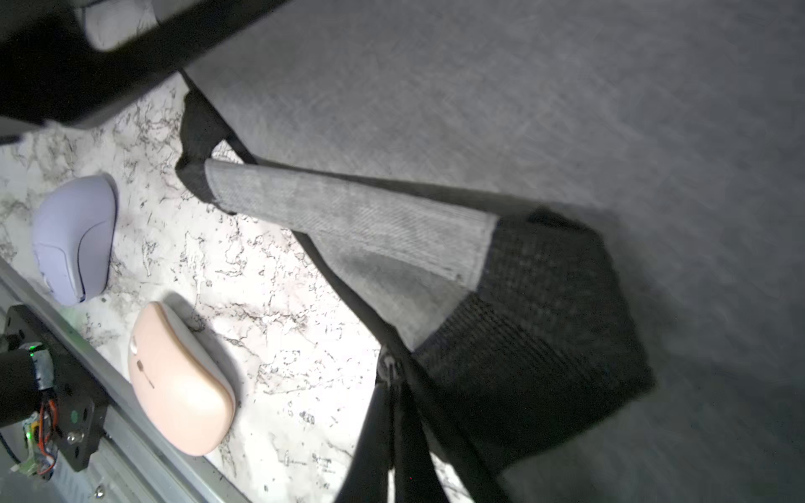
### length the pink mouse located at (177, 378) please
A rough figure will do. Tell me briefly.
around 10cm

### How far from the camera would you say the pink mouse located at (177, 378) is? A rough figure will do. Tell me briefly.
Maybe 18cm.

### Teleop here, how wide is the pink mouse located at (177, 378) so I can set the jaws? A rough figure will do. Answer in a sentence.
I'd estimate 6cm.

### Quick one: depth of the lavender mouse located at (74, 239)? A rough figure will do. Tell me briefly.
Roughly 23cm from the viewpoint.

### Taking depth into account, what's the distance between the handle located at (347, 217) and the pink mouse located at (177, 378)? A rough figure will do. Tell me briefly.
~18cm

